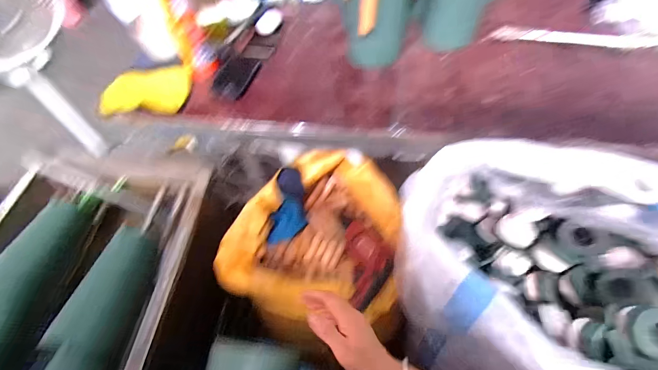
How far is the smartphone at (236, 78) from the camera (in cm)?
69.7
